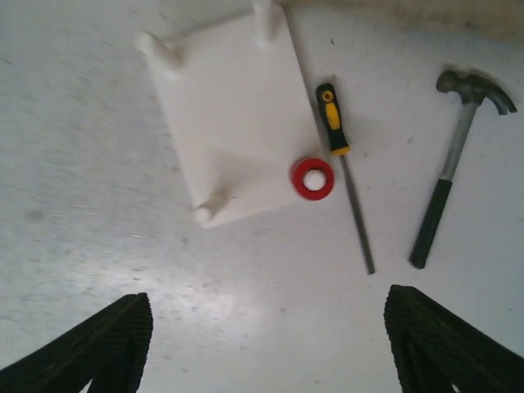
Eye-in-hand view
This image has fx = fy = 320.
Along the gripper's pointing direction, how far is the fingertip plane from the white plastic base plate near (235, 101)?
Approximately 20.9 cm.
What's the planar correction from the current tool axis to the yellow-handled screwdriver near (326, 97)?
Move the gripper 5.1 cm right and 2.5 cm up.
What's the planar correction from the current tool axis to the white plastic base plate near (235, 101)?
In the gripper's own frame, pointing the fingers straight at the white plastic base plate near (235, 101) calls for a shift of 2.6 cm left and 2.1 cm up.
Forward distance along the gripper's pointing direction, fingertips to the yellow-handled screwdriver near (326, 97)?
Around 20.5 cm to go.
